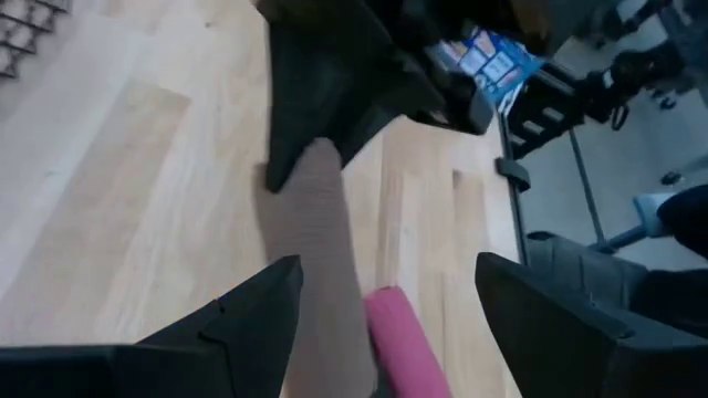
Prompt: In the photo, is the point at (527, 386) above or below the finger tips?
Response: The point at (527, 386) appears below the finger tips in the photo.

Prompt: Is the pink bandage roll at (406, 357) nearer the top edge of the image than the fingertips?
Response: No.

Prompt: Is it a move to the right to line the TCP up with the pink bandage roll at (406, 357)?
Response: yes

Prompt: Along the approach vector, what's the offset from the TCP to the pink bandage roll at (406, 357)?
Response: 0.113 m or so.

